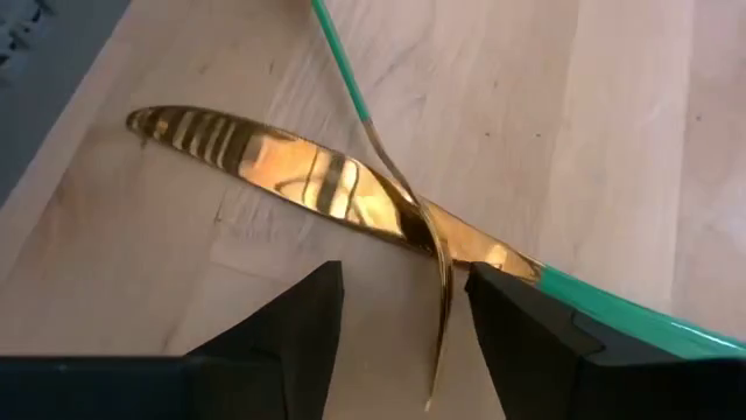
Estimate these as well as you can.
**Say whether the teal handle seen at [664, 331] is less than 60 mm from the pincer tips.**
nope

